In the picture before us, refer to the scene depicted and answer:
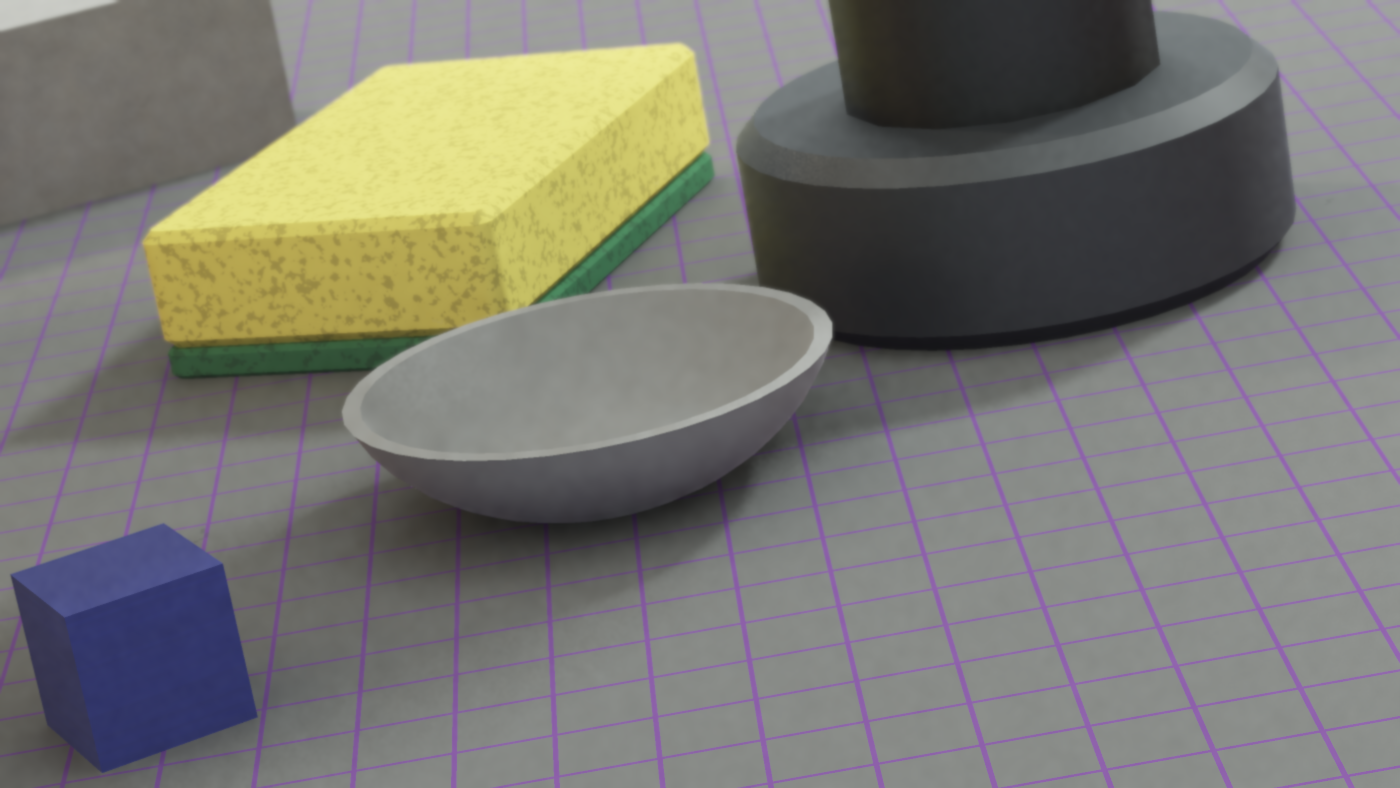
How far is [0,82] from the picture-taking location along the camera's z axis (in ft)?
2.794

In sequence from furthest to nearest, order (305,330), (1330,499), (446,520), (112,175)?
(112,175) > (305,330) > (446,520) > (1330,499)

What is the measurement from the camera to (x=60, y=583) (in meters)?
0.560

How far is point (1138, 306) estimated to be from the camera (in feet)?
2.163

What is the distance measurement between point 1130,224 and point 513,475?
125mm

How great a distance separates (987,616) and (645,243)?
0.729ft

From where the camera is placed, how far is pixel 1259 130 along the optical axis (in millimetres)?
671

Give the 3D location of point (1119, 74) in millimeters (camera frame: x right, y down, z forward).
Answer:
(73, -56, 673)

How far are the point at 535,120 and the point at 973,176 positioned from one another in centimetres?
12.6

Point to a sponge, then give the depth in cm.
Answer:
[429,209], 70.0 cm

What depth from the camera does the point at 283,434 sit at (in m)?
0.686

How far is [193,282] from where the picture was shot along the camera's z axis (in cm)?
71.7

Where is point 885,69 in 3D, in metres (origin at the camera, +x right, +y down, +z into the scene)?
(0.032, -0.057, 0.673)

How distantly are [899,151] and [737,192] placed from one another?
0.124 m

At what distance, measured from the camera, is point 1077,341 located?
0.660 metres

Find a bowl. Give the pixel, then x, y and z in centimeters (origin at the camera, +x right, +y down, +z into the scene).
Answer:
(592, 397), at (-1.8, 0.1, 65.7)

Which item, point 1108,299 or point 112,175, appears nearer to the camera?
point 1108,299

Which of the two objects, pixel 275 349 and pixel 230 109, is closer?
pixel 275 349

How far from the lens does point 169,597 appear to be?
0.553m
